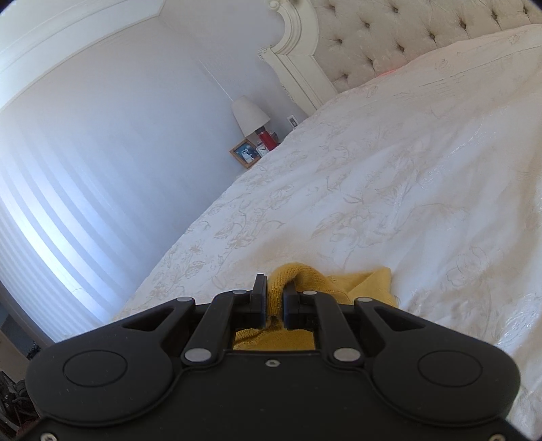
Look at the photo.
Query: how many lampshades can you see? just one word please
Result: one
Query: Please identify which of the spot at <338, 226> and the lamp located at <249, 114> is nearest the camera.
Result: the spot at <338, 226>
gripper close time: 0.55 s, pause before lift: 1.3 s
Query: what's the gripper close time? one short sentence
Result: the gripper close time is 0.55 s.
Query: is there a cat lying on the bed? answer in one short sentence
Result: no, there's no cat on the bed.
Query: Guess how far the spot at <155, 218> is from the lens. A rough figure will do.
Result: 1.4 metres
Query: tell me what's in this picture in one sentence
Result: a black gripper is over a bed with pale patterned bedding and a tufted headboard, with a piece of yellow fabric at its fingers and a lamp and picture frame beyond the bed.
